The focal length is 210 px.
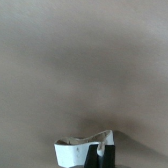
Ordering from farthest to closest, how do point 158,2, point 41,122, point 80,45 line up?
point 41,122 > point 80,45 > point 158,2

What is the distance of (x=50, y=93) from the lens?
0.638ft

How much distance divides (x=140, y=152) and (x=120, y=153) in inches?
0.70

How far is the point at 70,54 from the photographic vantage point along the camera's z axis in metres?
0.184

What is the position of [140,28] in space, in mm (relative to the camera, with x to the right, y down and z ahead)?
(45, -45, 163)

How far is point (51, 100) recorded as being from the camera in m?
0.195

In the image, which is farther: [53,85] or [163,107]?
[53,85]

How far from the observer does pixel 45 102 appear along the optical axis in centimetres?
19.7

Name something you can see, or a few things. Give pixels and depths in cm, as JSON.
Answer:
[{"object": "white scrap", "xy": [77, 149], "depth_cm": 16.5}]

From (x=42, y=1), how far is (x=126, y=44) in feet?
0.271

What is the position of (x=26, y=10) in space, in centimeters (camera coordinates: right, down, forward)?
(-5.0, -6.5, 19.2)

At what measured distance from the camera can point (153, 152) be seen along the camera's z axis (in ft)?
0.561

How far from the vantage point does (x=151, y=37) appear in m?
0.161

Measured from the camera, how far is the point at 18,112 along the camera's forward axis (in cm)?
20.7

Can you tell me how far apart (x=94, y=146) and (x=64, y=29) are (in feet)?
0.331

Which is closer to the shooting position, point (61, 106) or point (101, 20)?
point (101, 20)

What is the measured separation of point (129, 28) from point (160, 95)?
61 millimetres

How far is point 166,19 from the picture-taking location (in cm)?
15.5
